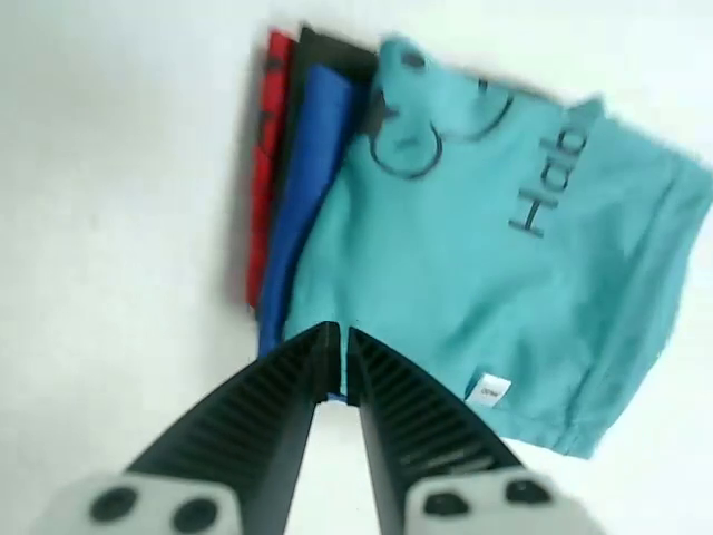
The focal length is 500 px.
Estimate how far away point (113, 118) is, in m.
0.24
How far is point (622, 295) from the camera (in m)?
0.23
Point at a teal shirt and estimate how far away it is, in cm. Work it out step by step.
Pixel: (490, 256)
Opposite edges: (333, 184), (675, 315)
Apparent span = √((675 − 333)² + (315 − 184)²) = 366 px
Real span ≈ 16.8 cm
Depth = focal length × real span / apparent span = 500 × 16.8 / 366 = 23.0 cm
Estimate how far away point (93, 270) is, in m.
0.25
